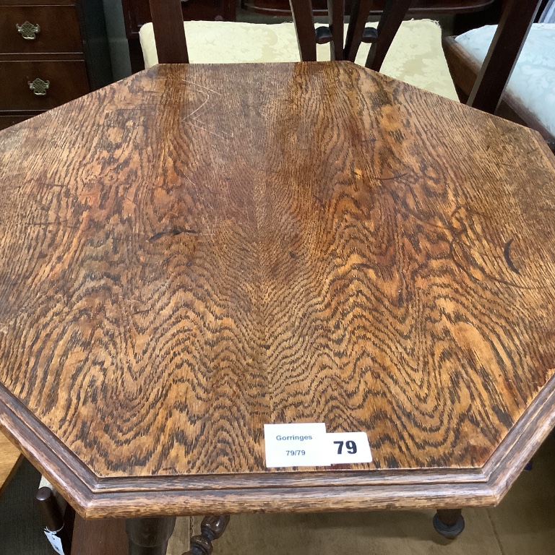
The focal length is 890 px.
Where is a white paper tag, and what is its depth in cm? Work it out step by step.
Location: (295, 444)
Opposite edges: (264, 444), (324, 444)
Size in pixels = 324 - 264 = 60 px
Real size ~ 4.9 cm
Distance = focal length * real size / size in pixels = 890 * 4.9 / 60 = 72.7 cm
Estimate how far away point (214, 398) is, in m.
0.74
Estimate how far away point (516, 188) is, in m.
0.89
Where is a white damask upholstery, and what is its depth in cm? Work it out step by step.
Location: (282, 46)
Opposite edges: (140, 35), (444, 59)
Size in pixels = sqrt((444 - 140)**2 + (59 - 35)**2) = 305 px
Real size ~ 45.1 cm
Distance = focal length * real size / size in pixels = 890 * 45.1 / 305 = 131.6 cm
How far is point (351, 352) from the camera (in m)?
0.76
